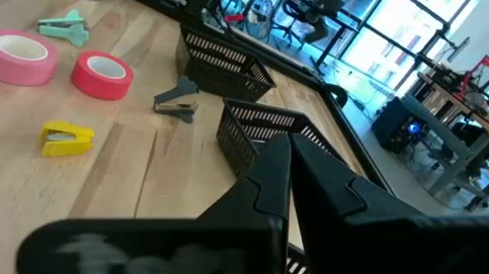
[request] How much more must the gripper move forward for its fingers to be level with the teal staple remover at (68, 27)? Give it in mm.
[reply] 320 millimeters
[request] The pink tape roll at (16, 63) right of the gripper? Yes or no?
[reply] No
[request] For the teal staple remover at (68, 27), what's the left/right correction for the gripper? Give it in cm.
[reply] Left: 25.9 centimeters
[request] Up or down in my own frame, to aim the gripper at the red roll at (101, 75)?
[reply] Down
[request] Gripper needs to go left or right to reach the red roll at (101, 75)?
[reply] Left
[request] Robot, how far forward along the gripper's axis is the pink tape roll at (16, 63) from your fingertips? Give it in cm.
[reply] 19.5 centimeters
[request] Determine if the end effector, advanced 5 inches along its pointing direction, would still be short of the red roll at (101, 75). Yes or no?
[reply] Yes
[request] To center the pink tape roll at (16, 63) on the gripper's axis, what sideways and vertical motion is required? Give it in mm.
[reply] Left: 239 millimeters, down: 21 millimeters
